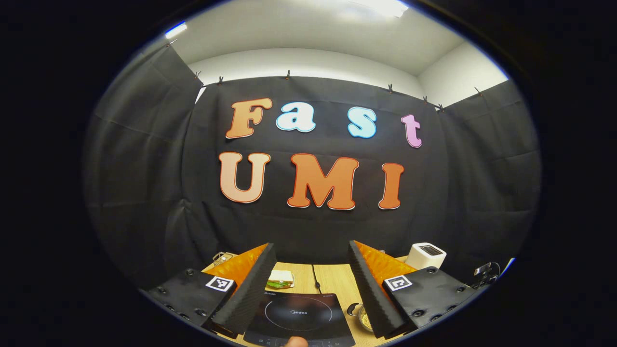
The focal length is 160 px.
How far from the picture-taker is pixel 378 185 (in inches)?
30.94

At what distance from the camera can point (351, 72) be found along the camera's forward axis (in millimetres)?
1211

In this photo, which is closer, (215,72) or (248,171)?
(248,171)

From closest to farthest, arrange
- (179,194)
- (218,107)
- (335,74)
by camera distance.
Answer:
(179,194) < (218,107) < (335,74)

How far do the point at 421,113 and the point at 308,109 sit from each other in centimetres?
85.2

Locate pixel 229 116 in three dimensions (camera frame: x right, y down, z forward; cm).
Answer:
(-50.0, -41.6, 82.5)

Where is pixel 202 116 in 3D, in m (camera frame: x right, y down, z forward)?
(-0.720, -0.446, 0.800)

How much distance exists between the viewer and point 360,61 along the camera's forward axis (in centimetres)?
121.1

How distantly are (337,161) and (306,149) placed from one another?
174 mm

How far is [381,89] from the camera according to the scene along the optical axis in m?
0.852

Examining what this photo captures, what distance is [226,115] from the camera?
826mm

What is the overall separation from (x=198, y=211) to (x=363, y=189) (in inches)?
38.67

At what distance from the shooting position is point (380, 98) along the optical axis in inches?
33.27

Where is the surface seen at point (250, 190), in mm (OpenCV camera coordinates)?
(-308, 99, 789)

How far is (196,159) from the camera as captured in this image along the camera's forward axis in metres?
0.768

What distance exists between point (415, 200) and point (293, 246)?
0.790m

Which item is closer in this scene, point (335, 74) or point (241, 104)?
point (241, 104)

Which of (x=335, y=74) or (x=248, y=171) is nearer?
(x=248, y=171)

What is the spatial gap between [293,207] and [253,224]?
0.865 feet

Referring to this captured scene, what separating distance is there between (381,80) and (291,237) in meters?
1.846

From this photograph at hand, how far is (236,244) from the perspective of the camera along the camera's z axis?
0.794 metres

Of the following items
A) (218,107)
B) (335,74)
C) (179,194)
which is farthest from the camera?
(335,74)

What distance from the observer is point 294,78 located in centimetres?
87.2
